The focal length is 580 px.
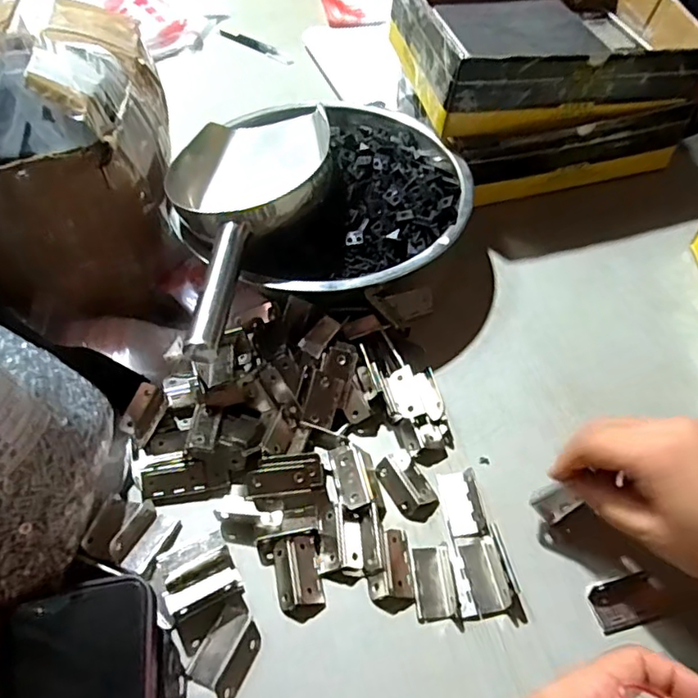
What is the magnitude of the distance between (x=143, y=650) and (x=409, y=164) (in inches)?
15.98

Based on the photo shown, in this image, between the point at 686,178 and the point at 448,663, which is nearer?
the point at 448,663

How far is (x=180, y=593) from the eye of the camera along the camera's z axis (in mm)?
341

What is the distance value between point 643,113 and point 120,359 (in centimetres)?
51.1

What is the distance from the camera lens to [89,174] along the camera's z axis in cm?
39.2

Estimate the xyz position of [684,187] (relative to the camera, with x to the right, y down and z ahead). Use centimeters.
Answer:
(35.5, -17.1, 61.3)

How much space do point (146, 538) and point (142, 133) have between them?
290mm

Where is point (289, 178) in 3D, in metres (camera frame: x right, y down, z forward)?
(-0.048, -0.139, 0.472)

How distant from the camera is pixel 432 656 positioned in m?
0.332

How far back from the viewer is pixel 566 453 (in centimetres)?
32.9

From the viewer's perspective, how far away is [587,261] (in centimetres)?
52.2

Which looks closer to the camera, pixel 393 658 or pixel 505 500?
pixel 393 658

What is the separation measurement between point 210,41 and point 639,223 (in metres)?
0.585

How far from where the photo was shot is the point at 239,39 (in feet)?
2.522

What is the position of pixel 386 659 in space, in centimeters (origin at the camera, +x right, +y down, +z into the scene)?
(2.1, 17.7, 33.1)

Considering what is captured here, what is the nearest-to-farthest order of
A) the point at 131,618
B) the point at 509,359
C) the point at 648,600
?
the point at 131,618, the point at 648,600, the point at 509,359

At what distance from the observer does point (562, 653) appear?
0.332 metres

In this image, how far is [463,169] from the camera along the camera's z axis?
492mm

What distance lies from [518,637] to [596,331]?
0.244 m

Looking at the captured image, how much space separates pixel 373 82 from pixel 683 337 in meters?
0.451

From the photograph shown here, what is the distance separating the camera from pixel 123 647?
11.89 inches

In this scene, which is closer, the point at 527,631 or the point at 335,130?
the point at 527,631

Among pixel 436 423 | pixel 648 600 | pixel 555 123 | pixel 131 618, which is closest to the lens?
pixel 131 618
